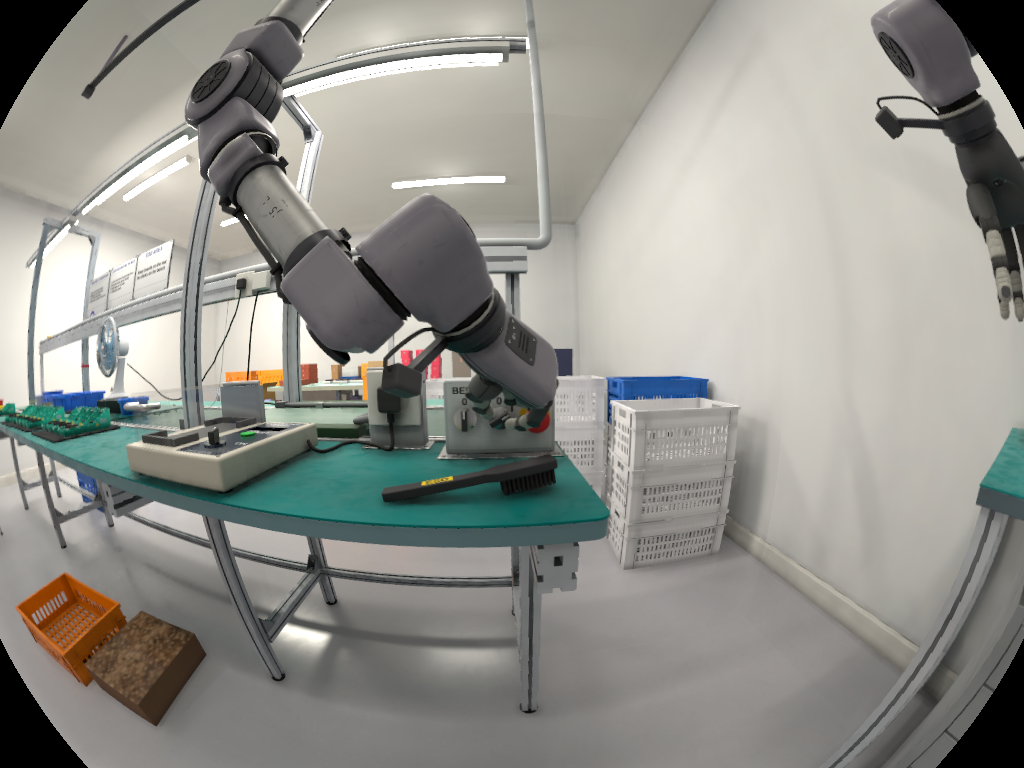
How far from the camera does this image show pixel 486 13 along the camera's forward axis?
1076 mm

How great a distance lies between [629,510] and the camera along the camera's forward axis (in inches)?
49.33

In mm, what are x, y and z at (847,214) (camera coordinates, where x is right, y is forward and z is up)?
(1102, 644, 557)

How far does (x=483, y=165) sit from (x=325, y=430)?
3194 millimetres

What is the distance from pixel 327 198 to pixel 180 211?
1.947 metres

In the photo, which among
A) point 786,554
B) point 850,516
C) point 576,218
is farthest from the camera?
point 576,218

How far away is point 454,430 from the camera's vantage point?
457 mm

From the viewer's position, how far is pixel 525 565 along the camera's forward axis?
0.562m

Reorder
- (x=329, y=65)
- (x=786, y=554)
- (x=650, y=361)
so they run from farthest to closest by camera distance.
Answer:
1. (x=650, y=361)
2. (x=786, y=554)
3. (x=329, y=65)

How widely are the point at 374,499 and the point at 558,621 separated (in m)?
1.019

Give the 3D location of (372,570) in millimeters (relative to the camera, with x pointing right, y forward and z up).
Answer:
(-606, 1262, -810)

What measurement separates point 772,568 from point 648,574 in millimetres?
566

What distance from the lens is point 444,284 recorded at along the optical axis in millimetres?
220

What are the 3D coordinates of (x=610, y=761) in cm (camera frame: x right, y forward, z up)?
(22.2, 41.2, -84.9)

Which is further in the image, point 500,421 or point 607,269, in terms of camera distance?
point 607,269

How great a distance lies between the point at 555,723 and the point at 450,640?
451 mm

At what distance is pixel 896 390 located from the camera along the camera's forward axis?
1.801 feet

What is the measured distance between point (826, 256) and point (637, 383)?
105.7cm

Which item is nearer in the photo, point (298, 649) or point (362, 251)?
point (362, 251)

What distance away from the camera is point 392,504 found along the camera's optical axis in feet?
0.961

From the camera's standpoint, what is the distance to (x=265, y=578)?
104.4 cm

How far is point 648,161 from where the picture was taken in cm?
204.0

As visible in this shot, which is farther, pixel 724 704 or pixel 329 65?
pixel 329 65
